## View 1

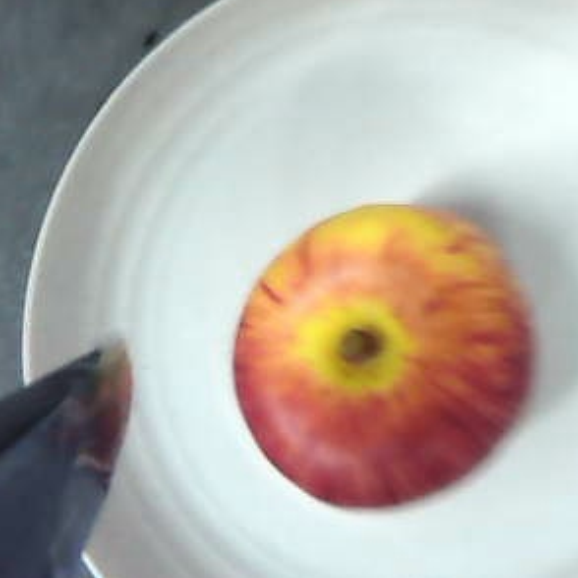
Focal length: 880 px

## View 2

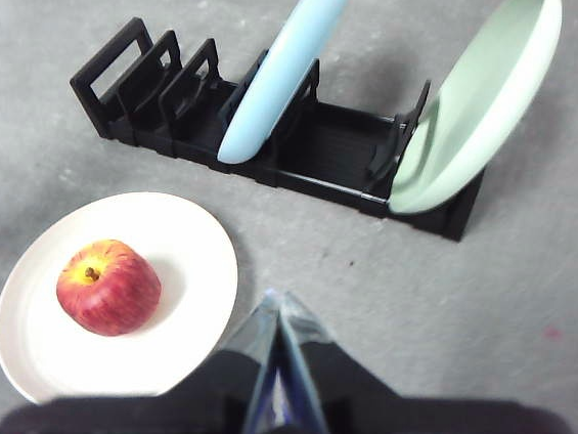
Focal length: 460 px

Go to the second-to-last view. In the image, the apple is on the right.
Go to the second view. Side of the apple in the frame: left.
